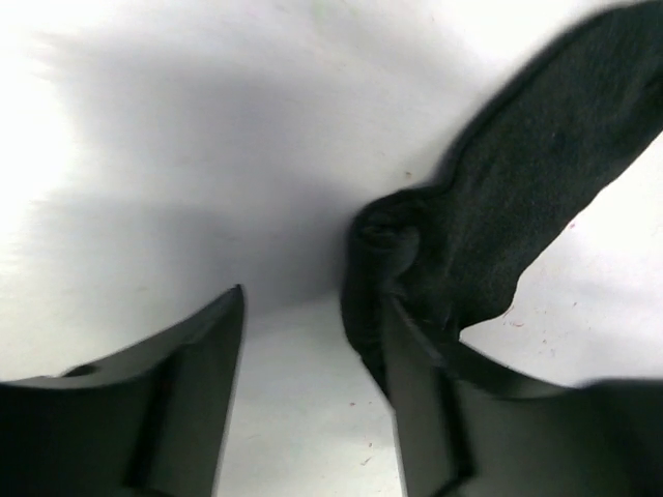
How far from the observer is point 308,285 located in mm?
173

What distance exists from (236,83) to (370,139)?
0.053 metres

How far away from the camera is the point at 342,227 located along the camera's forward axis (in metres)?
0.167

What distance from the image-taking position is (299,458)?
0.222 meters

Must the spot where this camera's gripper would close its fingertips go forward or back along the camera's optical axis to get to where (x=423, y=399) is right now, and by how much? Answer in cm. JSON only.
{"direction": "back", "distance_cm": 6.3}

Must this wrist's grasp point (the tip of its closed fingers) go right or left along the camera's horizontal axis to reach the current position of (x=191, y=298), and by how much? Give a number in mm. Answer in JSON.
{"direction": "left", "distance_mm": 47}

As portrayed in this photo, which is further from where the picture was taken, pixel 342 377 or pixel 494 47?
pixel 342 377

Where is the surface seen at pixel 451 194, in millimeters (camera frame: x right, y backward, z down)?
(52, -175, -25)

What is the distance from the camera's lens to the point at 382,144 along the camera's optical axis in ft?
0.516

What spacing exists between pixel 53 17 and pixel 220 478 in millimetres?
204

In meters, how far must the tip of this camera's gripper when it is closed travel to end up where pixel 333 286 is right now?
0.030

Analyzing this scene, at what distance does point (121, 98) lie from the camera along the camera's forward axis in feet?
0.383

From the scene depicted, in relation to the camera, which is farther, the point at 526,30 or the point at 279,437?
the point at 279,437

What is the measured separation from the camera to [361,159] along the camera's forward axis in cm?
15.6

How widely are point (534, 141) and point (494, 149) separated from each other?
23 millimetres

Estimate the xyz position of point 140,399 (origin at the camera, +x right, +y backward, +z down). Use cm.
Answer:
(-3.2, -6.9, 2.5)

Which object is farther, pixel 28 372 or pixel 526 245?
pixel 526 245

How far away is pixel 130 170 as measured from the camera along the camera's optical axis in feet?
0.413

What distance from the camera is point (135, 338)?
151mm

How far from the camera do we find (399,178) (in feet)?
0.548

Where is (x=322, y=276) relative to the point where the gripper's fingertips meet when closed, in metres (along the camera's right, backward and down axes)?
(0.003, -0.024, -0.007)

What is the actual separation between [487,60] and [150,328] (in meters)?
0.167

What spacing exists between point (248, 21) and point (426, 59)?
6.6cm

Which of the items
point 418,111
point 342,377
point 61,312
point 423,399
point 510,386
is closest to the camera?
point 510,386

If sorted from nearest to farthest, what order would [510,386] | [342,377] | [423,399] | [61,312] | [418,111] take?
[510,386] < [423,399] < [61,312] < [418,111] < [342,377]

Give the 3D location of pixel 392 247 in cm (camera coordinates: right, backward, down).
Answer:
(2.5, -16.7, -0.1)

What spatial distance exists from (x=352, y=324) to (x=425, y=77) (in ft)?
0.354
